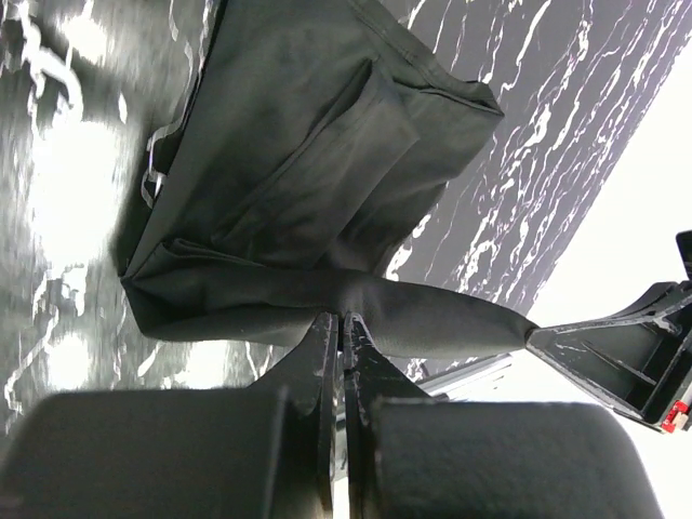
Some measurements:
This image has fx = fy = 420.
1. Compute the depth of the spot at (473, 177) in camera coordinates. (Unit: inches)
About 15.8in.
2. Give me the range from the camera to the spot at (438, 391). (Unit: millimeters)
About 654mm.
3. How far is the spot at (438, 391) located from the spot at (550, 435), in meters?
About 0.661m.
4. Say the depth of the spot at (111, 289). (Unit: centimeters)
About 24.0cm.
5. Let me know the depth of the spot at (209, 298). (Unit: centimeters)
About 25.3cm.
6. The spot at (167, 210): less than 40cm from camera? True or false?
True.
